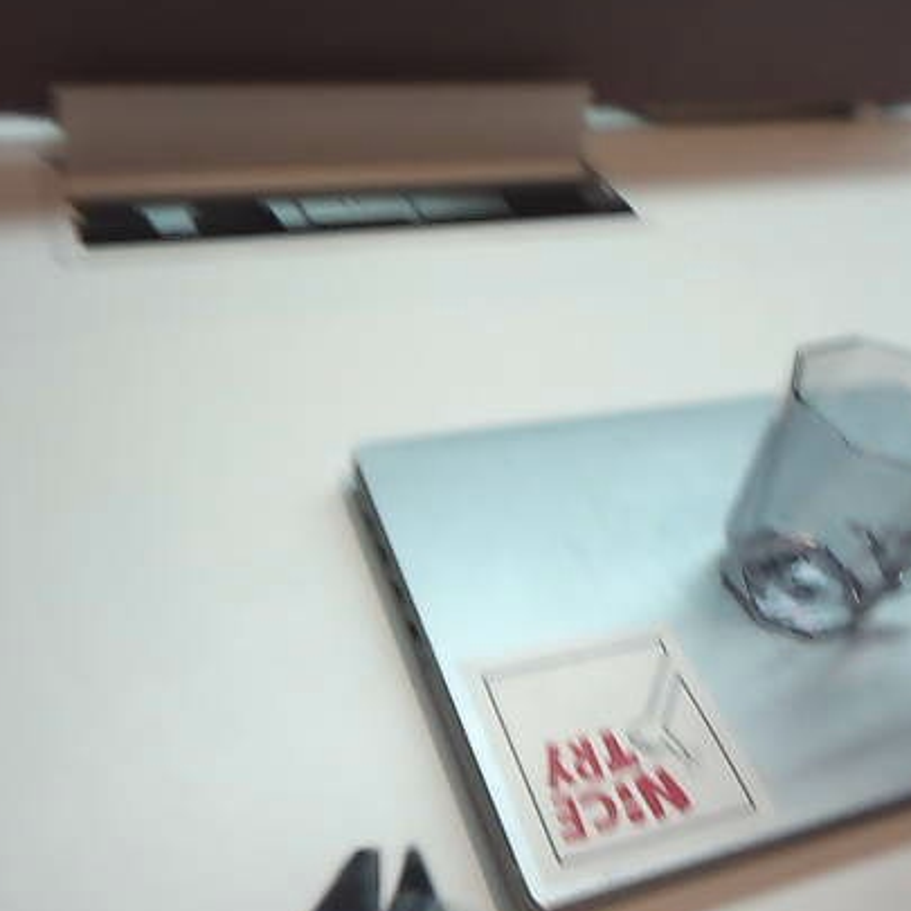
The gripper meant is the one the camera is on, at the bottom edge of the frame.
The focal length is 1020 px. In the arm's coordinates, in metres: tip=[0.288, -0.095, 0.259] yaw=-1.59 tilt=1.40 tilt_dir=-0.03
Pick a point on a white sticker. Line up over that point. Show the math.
White sticker: at (612, 752)
Where the gripper would land: below the picture
Gap right in the picture ≈ 0.078 m
Gap up in the picture ≈ 0.176 m
Picture right, in the arm's axes = (cos(yaw), sin(yaw)) = (cos(-1.59), sin(-1.59)) = (-0.019, -1.000)
Picture up, in the arm's axes = (-sin(yaw), cos(yaw)) = (1.000, -0.019)
Move = gap right × picture right + gap up × picture up = 0.078 × (-0.019, -1.000) + 0.176 × (1.000, -0.019) = (0.175, -0.081) m
New position = tip + move = (0.288, -0.095) + (0.175, -0.081) = (0.463, -0.176) m
Length of the move = √(0.175² + (-0.081)²) = 0.193 m
Lined up already (within 0.02 m)? 0.193 ≥ 0.02, so no
